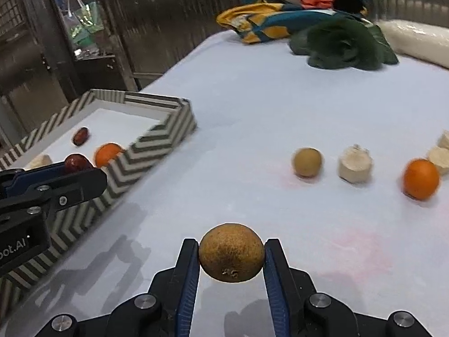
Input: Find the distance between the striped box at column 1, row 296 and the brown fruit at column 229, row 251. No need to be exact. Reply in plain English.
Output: Close to 204 millimetres.
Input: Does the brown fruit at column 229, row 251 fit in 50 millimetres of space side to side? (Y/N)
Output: Y.
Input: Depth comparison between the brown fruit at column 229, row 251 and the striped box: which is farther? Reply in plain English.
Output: Farther: the striped box
